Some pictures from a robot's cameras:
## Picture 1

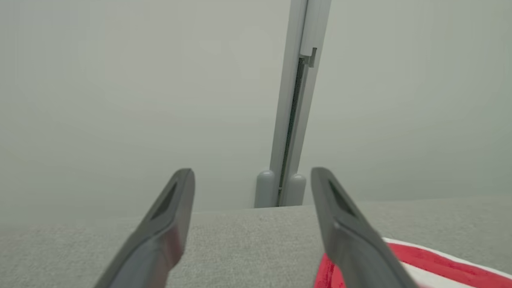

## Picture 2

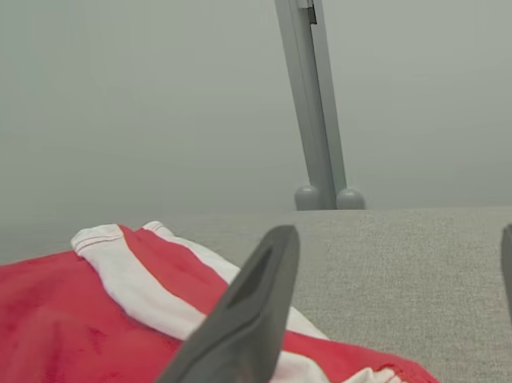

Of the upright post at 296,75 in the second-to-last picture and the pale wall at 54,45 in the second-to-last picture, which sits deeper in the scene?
The upright post is the farther one.

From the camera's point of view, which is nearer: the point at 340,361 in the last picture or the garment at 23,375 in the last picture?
The point at 340,361 in the last picture, by the look of it.

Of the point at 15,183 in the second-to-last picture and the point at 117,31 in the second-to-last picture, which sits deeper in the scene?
The point at 15,183 in the second-to-last picture is the more distant one.

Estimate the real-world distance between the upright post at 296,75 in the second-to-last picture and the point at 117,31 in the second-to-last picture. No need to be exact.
It's about 32 centimeters.

